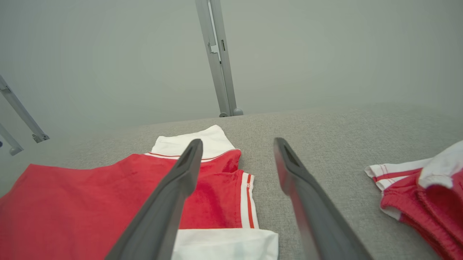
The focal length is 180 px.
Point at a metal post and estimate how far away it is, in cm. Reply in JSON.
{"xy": [217, 58], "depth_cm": 63.8}
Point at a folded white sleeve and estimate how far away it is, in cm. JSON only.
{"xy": [224, 245], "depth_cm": 15.5}
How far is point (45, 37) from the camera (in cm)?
65.1
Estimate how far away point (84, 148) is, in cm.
39.7
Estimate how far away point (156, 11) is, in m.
0.574
